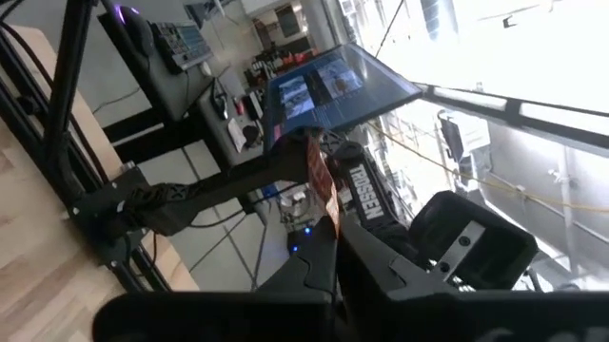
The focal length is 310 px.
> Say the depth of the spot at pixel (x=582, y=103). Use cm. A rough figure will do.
That's 238 centimetres.
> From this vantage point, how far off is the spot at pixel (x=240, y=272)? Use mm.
About 3156 millimetres from the camera.
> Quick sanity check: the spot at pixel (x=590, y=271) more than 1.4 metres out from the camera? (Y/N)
Y
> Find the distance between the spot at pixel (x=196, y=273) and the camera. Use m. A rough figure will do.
Around 2.36 metres.
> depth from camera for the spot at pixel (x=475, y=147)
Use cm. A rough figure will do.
It's 385 centimetres away.
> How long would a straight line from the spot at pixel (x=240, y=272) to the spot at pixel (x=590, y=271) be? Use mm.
Around 3446 millimetres, point to point.
